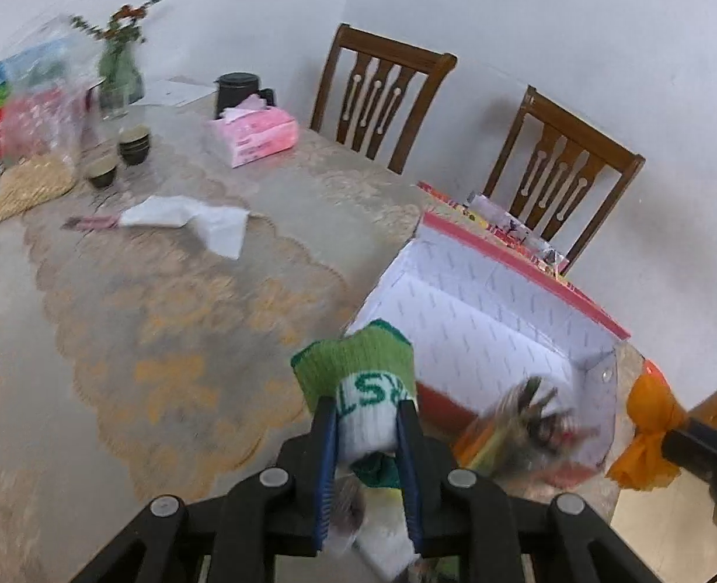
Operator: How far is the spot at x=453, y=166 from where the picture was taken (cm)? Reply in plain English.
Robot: Roughly 122.8 centimeters.
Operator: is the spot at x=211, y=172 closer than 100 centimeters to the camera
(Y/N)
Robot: Y
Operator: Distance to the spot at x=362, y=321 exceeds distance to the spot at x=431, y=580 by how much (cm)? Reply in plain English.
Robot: About 14.4 centimeters further away.
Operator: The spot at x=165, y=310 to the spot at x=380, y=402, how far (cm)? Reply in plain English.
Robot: That's roughly 30.0 centimeters.
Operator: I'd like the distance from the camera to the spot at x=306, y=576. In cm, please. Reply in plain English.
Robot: Roughly 19.8 centimeters.
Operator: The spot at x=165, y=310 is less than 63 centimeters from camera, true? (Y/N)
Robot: Y
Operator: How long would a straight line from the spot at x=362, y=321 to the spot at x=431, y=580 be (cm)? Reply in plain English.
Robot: I'd say 22.9 centimeters.
